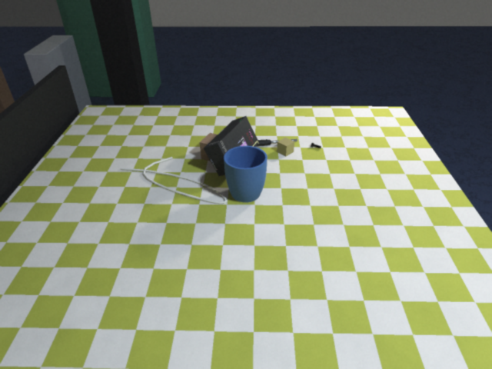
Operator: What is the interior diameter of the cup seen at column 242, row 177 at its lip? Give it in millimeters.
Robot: 83
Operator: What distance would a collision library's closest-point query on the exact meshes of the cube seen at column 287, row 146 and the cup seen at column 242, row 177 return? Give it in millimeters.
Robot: 140
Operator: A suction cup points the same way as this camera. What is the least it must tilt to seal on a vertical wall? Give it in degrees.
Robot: 37
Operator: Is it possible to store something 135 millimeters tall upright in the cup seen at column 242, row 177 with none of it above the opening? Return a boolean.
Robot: False
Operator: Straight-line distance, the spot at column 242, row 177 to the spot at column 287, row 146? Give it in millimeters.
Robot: 233
